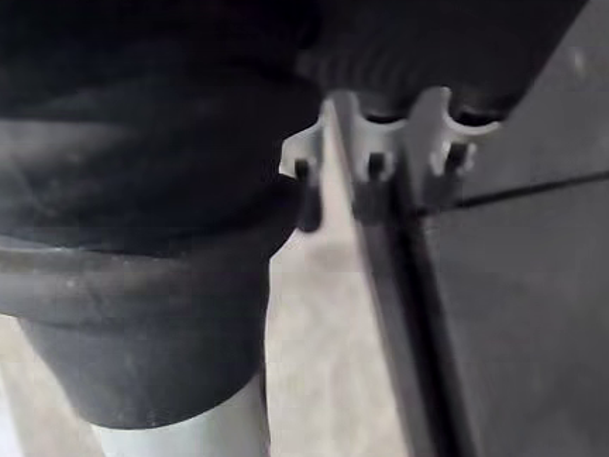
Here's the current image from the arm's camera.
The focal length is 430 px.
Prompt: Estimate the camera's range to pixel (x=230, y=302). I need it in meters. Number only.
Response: 0.065

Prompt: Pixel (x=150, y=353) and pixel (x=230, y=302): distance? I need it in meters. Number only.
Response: 0.014

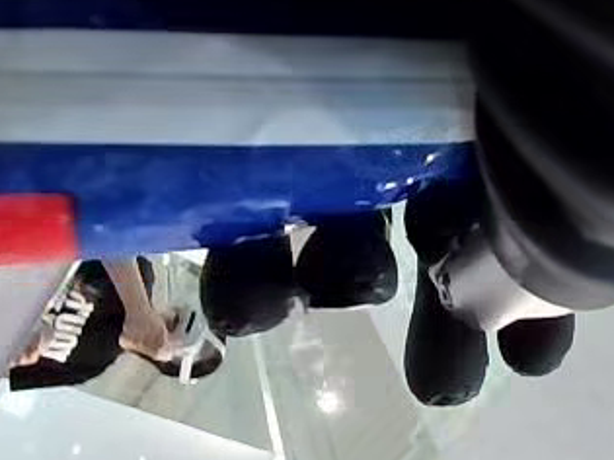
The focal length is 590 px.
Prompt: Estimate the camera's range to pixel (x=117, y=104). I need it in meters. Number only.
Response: 0.070

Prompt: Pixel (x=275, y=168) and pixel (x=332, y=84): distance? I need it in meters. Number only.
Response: 0.015

